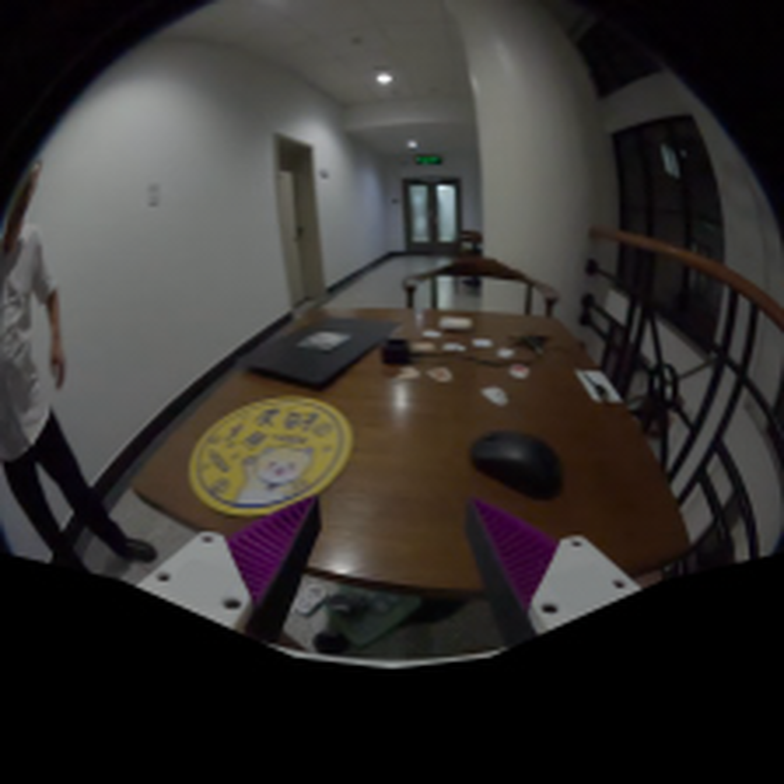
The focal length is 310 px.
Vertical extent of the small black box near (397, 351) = 0.032 meters.
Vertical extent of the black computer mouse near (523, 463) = 0.039 meters.
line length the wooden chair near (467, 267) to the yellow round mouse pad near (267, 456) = 1.307 meters.
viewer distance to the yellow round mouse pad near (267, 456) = 0.350 meters.
